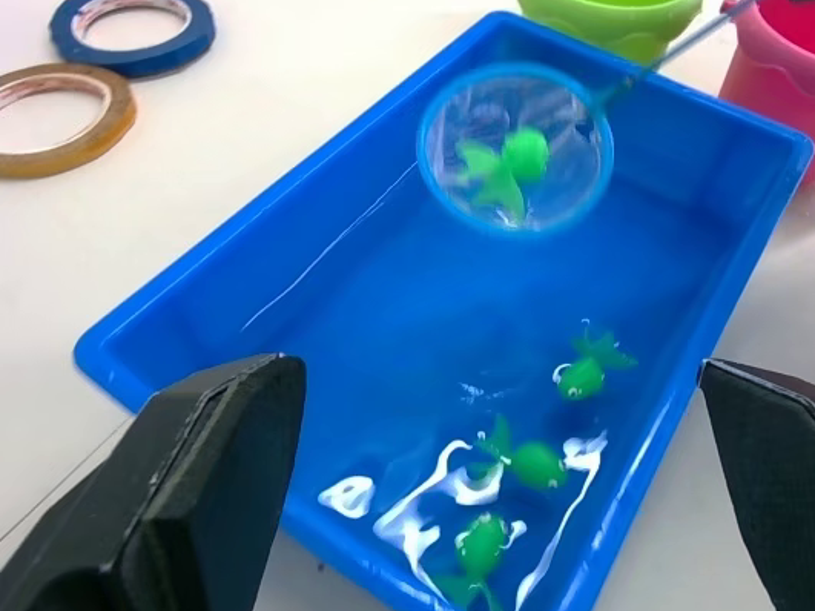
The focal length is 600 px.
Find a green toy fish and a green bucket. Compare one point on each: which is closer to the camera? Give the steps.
Green toy fish: at (524, 158), depth ≈ 23.9 cm
Green bucket: at (630, 13), depth ≈ 29.8 cm
Comparison: 23.9 < 29.8
Closer: green toy fish
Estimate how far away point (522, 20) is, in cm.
30.4
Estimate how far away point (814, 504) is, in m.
0.07
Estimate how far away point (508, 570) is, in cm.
21.3
